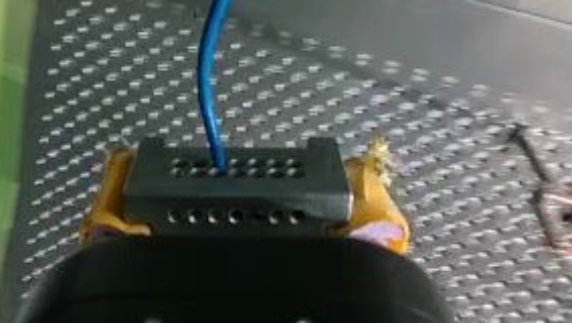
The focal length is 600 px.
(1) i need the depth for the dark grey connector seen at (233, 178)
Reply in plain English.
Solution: The picture puts the dark grey connector seen at (233, 178) at a depth of 11.5 cm.
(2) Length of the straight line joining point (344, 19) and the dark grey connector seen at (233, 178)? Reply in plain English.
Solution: The dark grey connector seen at (233, 178) lies at a distance from point (344, 19) of about 32.4 cm.
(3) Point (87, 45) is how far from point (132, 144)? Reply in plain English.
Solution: Straight-line distance, point (132, 144) to point (87, 45): 8.5 cm.
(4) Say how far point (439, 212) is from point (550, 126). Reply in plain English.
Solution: distance from point (439, 212) to point (550, 126) is roughly 9.6 cm
